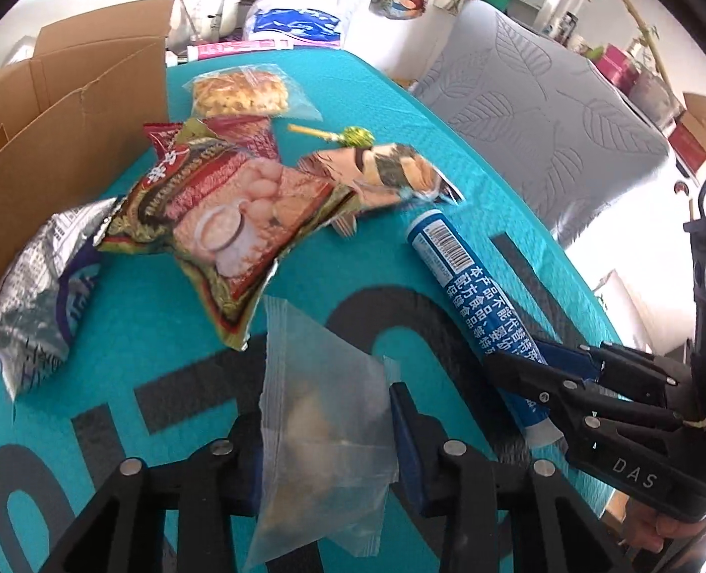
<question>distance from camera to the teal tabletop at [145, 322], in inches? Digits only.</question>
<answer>4.9</answer>
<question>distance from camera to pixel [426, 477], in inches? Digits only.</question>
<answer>2.7</answer>
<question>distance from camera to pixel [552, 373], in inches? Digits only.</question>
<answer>4.6</answer>
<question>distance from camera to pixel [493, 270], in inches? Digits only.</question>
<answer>8.0</answer>
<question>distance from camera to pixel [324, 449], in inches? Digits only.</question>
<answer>3.6</answer>
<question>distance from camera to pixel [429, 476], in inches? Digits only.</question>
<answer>2.7</answer>
